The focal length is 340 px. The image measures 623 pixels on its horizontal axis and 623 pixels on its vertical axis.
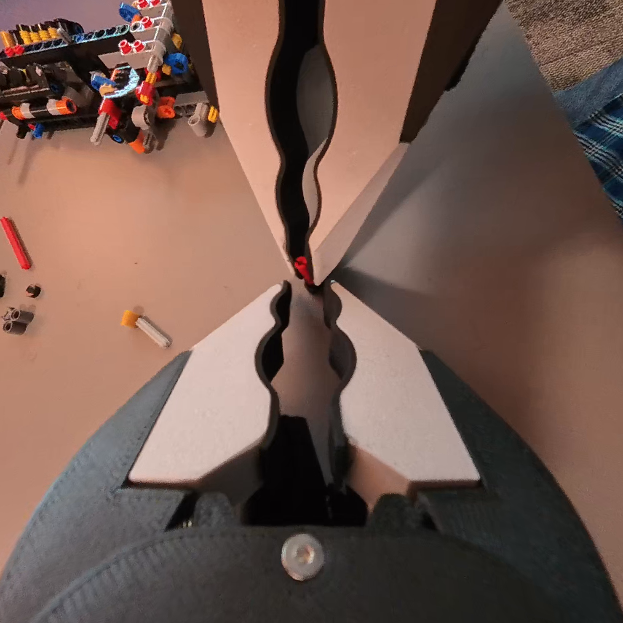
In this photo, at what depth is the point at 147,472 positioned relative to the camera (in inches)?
2.47

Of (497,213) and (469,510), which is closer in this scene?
(469,510)

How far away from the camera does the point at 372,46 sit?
3.26 inches

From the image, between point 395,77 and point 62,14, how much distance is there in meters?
0.336

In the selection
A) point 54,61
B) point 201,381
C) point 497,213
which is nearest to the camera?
point 201,381

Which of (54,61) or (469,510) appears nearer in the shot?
(469,510)

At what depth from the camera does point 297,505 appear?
13.4 centimetres

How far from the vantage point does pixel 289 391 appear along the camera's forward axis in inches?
5.83

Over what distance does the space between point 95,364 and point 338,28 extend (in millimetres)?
182

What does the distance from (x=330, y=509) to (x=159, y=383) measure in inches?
3.51

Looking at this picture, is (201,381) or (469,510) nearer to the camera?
(469,510)

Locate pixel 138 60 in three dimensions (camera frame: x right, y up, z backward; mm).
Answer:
(-92, 131, -182)

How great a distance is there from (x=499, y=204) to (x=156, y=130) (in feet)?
0.647

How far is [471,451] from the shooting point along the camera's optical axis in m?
0.068

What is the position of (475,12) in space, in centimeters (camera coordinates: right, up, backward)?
(3.4, 6.1, -7.3)

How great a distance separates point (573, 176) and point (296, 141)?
0.376 feet

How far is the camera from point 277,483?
138 mm

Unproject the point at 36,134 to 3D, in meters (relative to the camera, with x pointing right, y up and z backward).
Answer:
(-0.185, 0.117, -0.228)

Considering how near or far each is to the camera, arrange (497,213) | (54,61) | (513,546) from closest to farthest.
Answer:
1. (513,546)
2. (497,213)
3. (54,61)

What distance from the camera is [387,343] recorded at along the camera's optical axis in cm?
9.7

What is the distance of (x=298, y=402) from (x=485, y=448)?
8.8 cm

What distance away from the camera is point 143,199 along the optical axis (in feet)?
0.655

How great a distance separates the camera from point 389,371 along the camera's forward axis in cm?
8.7
